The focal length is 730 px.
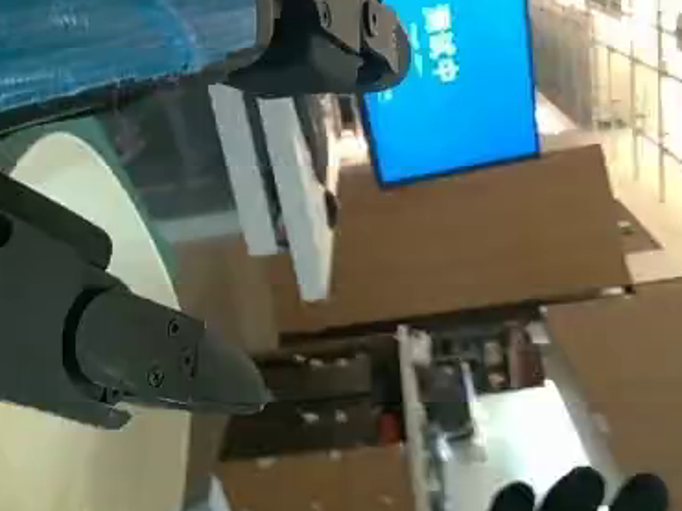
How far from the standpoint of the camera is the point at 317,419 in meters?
3.15

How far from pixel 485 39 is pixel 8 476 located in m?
1.27

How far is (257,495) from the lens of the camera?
275.8 cm

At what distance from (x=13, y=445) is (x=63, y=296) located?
28.5 centimetres

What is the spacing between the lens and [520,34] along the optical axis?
140.6cm

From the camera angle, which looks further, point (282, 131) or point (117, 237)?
point (282, 131)

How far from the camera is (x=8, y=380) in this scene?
99mm

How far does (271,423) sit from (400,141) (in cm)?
193.4

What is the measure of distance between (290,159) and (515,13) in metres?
0.51

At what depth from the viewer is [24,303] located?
9.8 centimetres

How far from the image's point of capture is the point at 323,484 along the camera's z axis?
109.22 inches

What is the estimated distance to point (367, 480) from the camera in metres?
2.77

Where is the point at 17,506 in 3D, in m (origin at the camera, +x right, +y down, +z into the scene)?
(-0.157, 0.122, 0.342)

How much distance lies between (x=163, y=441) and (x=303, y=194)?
96.9 cm

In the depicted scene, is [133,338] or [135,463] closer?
[133,338]

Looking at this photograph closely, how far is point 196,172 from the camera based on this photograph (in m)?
1.70

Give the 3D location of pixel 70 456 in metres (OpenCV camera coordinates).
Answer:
(-0.154, 0.114, 0.403)

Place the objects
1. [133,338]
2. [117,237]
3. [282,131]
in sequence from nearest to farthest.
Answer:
[133,338] → [117,237] → [282,131]

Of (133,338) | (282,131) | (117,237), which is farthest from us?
(282,131)

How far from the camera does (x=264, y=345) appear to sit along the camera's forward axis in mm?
3908

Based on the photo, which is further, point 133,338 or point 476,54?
point 476,54

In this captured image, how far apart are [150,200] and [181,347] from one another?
5.445 ft

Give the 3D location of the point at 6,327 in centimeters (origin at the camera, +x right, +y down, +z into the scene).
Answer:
(-4.6, 1.0, 9.5)
